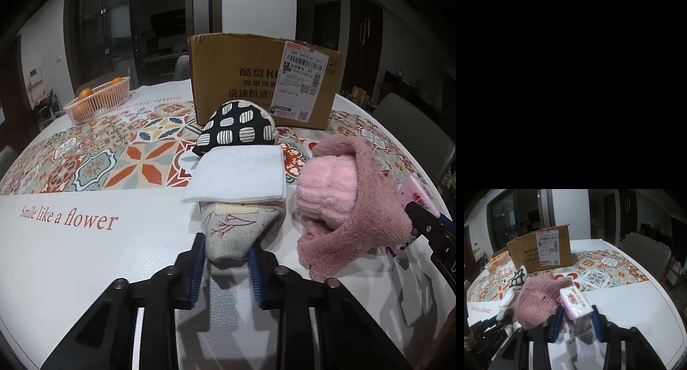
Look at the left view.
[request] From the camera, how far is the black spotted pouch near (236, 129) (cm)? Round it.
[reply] Somewhere near 18cm.
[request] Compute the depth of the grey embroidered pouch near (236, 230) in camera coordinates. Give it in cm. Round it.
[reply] I'd say 11cm.
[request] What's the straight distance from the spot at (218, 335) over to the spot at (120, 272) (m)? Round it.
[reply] I get 0.09m.
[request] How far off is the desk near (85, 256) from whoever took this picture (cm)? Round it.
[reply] I'd estimate 12cm.
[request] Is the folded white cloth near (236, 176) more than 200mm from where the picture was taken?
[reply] No.
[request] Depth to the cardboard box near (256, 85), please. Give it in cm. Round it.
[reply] The cardboard box near (256, 85) sits about 21cm away.
